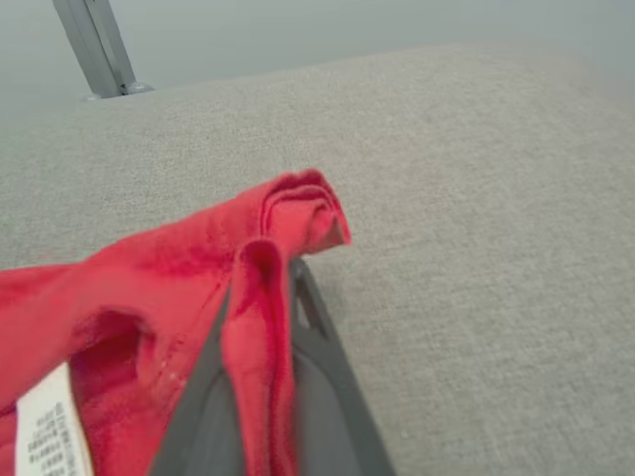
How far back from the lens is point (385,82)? Roughly 32.8 cm from the viewpoint.
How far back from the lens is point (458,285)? Roughly 19.0 cm from the viewpoint.
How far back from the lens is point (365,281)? Roughly 19.2 cm from the viewpoint.
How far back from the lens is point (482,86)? Roughly 31.3 cm from the viewpoint.
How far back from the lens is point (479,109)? Roughly 28.9 cm from the viewpoint.
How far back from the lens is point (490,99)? Roughly 30.0 cm from the viewpoint.
